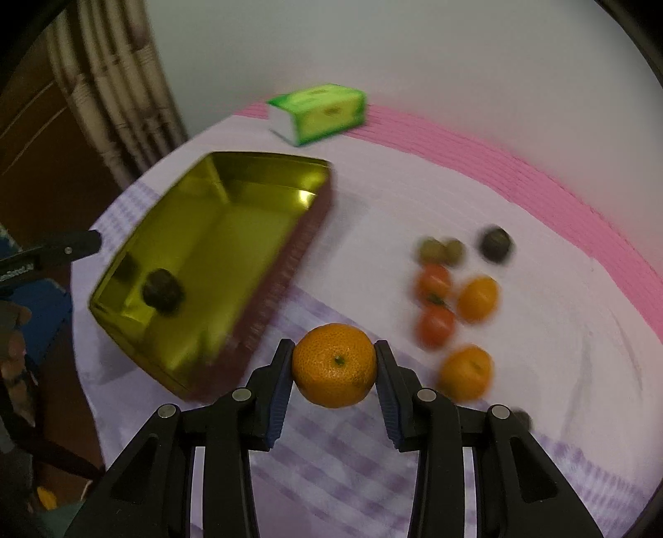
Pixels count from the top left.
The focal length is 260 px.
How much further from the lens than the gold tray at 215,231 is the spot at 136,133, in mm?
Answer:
approx. 433 mm
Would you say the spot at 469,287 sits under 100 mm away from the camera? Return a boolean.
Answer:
false
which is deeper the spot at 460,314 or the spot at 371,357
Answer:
the spot at 460,314
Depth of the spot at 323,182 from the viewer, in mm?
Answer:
approx. 217 mm
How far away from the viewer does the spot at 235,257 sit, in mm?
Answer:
approx. 236 mm
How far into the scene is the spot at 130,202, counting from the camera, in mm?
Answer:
approx. 320 mm
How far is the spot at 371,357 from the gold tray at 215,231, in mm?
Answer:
approx. 227 mm
